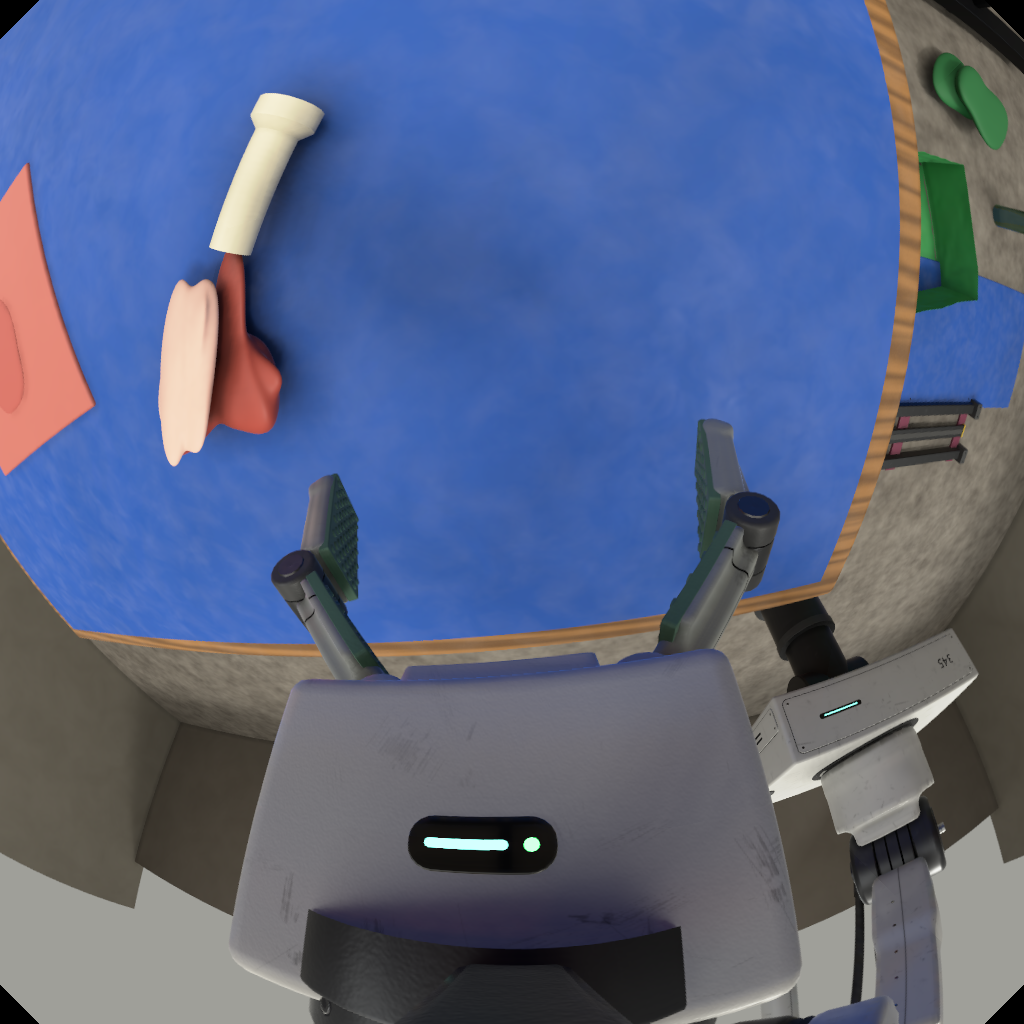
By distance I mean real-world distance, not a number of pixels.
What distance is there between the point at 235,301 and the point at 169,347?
0.053 metres

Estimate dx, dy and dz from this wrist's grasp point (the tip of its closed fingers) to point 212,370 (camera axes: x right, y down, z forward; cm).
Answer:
(-18.5, -7.1, 4.4)

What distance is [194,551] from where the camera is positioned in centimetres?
36.0

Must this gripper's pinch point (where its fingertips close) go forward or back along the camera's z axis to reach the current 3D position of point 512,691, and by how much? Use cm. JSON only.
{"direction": "back", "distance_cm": 9.9}

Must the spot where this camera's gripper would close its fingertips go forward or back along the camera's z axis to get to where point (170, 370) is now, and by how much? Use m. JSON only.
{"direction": "forward", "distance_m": 0.034}

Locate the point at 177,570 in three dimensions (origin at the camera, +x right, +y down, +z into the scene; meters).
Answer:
(-0.393, 0.069, 0.381)

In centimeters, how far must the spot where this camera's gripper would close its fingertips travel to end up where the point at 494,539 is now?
19.1

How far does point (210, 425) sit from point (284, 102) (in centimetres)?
21.0

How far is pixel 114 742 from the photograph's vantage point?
2040 mm

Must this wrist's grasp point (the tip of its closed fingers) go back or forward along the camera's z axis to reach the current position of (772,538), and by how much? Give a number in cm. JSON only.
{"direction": "back", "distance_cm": 6.1}

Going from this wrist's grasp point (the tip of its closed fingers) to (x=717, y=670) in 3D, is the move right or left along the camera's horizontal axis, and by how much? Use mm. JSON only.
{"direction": "right", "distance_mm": 29}

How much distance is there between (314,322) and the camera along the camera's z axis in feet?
0.765

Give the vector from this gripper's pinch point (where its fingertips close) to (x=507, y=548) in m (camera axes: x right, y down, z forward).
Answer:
(-0.005, 0.046, 0.192)

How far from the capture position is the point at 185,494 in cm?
31.5

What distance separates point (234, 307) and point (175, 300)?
0.143 ft

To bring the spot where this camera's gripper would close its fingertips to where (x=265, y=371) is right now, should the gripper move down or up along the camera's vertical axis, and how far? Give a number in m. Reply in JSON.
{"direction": "up", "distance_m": 0.071}

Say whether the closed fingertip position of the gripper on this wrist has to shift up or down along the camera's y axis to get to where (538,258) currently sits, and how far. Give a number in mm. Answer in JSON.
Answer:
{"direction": "up", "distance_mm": 132}

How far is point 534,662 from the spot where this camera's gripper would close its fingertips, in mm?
99

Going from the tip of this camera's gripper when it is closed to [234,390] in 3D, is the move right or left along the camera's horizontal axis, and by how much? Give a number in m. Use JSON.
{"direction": "left", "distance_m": 0.178}

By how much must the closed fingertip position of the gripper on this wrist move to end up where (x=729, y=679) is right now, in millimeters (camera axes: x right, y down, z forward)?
(31, 41, -105)
